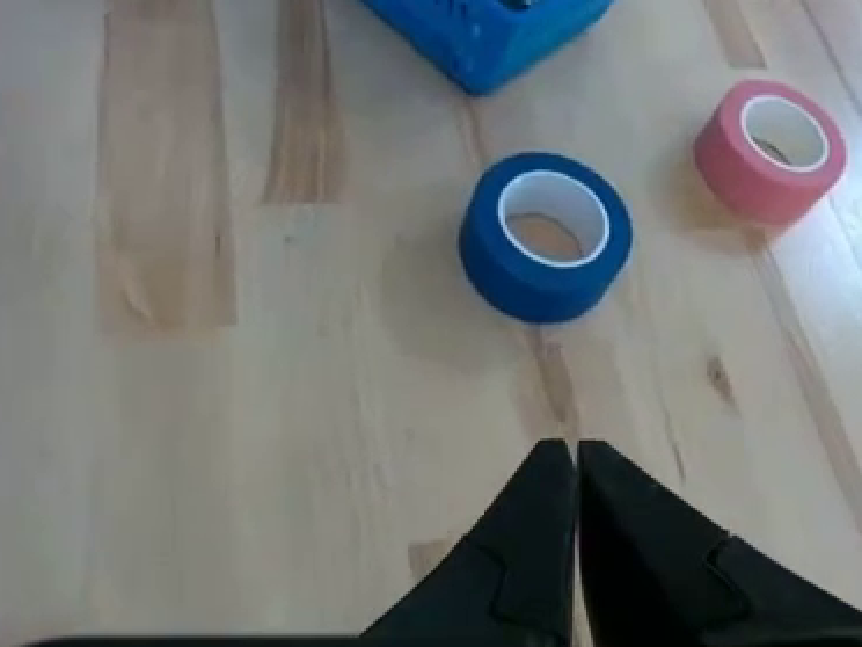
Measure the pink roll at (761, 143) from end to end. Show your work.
Real span ≈ 5.7 cm
Endpoints: (723, 105), (818, 201)
Span in pixels = √((818 - 723)² + (201 - 105)²) = 135 px
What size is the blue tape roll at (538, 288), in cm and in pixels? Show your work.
Real span ≈ 6.4 cm
Endpoints: (517, 318), (574, 161)
Span in pixels = √((574 - 517)² + (318 - 161)²) = 167 px
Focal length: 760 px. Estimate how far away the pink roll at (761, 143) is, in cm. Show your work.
Distance = focal length × real span / span in pixels = 760 × 5.7 / 135 = 32.1 cm
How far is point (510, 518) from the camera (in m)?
0.079
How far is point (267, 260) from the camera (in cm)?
26.2
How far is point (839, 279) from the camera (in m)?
0.331
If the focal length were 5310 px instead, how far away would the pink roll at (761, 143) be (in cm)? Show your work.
Distance = focal length × real span / span in pixels = 5310 × 5.7 / 135 = 224.2 cm
